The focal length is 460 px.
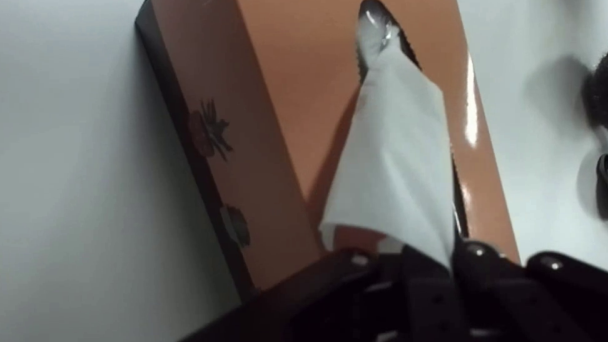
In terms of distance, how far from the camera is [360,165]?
15.8cm

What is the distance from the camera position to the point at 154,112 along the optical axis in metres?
0.270

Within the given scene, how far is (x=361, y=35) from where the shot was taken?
0.191 m

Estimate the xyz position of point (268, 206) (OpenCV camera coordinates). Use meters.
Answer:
(-0.015, 0.015, 0.201)

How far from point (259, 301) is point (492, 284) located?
0.174ft

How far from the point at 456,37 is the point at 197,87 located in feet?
0.414

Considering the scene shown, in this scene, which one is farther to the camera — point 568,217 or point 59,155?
point 568,217

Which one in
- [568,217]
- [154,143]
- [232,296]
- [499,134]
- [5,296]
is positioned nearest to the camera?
[5,296]

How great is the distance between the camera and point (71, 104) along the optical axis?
9.82 inches

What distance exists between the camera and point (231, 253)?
270mm

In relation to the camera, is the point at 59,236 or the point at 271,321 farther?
the point at 59,236

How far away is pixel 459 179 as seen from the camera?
0.215 metres

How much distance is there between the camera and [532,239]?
452 mm

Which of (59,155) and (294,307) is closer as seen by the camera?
(294,307)

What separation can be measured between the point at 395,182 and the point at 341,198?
0.064ft

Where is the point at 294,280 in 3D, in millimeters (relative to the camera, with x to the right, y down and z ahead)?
(-2, 27, 111)

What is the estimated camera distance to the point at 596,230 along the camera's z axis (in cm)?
51.6

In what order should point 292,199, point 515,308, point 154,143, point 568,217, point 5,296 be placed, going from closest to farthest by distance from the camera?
1. point 515,308
2. point 292,199
3. point 5,296
4. point 154,143
5. point 568,217

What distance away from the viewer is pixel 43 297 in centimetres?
24.1

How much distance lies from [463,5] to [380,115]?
11.76 inches

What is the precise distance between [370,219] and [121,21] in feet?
0.640

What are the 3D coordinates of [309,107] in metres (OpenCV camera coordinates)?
(0.003, -0.025, 0.178)

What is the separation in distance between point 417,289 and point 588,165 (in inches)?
20.33
